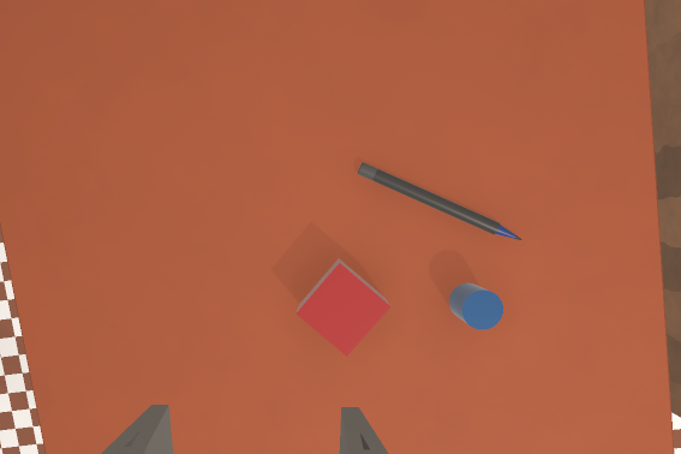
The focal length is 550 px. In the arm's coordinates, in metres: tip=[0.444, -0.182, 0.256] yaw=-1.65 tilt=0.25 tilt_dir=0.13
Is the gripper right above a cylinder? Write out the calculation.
Cylinder: at (476, 306)
Spot straight below the gripper: (312, 277)
Gap right in the image: about 0.128 m
Gap up in the image: about -0.016 m
Image right, in the arm's axes = (cos(yaw), sin(yaw)) = (cos(-1.65), sin(-1.65)) = (-0.079, -0.997)
Image up, in the arm's axes = (-sin(yaw), cos(yaw)) = (0.997, -0.079)
Move = gap right * image right + gap up * image up = 0.128 * (-0.079, -0.997) + (-0.016) * (0.997, -0.079) = (-0.026, -0.126) m
New position = tip + move = (0.444, -0.182) + (-0.026, -0.126) = (0.418, -0.308) m
Length of the move = sqrt((-0.026)^2 + (-0.126)^2) = 0.129 m
Lined up (within 0.02 m)? 0.129 >= 0.02, so no
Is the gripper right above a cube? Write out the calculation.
Cube: at (342, 308)
Spot straight below the gripper: (312, 277)
Gap right in the image: about 0.026 m
Gap up in the image: about -0.018 m
Image right, in the arm's axes = (cos(yaw), sin(yaw)) = (cos(-1.65), sin(-1.65)) = (-0.079, -0.997)
Image up, in the arm's axes = (-sin(yaw), cos(yaw)) = (0.997, -0.079)
Move = gap right * image right + gap up * image up = 0.026 * (-0.079, -0.997) + (-0.018) * (0.997, -0.079) = (-0.020, -0.024) m
New position = tip + move = (0.444, -0.182) + (-0.020, -0.024) = (0.424, -0.206) m
Length of the move = sqrt((-0.020)^2 + (-0.024)^2) = 0.031 m
Lined up (within 0.02 m)? 0.031 >= 0.02, so no
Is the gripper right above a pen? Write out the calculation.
Pen: at (434, 201)
Spot straight below the gripper: (312, 277)
Gap right in the image: about 0.099 m
Gap up in the image: about 0.065 m
Image right, in the arm's axes = (cos(yaw), sin(yaw)) = (cos(-1.65), sin(-1.65)) = (-0.079, -0.997)
Image up, in the arm's axes = (-sin(yaw), cos(yaw)) = (0.997, -0.079)
Move = gap right * image right + gap up * image up = 0.099 * (-0.079, -0.997) + 0.065 * (0.997, -0.079) = (0.057, -0.104) m
New position = tip + move = (0.444, -0.182) + (0.057, -0.104) = (0.501, -0.286) m
Length of the move = sqrt(0.057^2 + (-0.104)^2) = 0.119 m
Lined up (within 0.02 m)? 0.119 >= 0.02, so no
